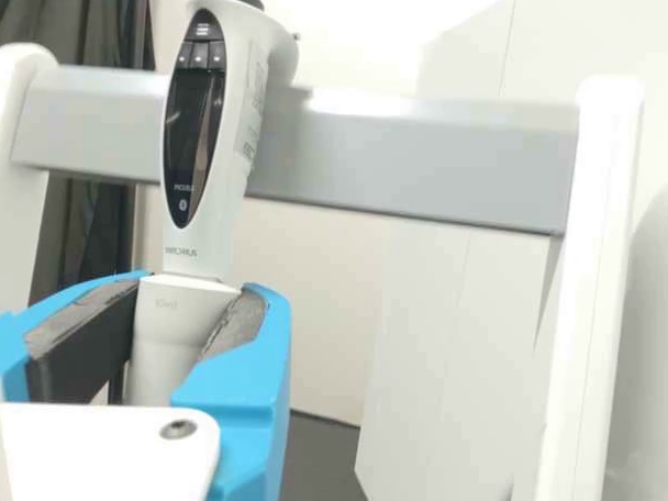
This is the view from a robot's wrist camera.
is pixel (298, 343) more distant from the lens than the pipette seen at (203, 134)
yes
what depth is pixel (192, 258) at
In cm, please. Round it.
approx. 13 cm
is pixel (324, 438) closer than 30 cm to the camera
no
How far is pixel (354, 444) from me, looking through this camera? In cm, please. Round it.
approx. 64 cm
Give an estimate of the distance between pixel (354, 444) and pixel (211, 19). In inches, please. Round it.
approx. 24 in
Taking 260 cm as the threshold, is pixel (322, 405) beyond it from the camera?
no
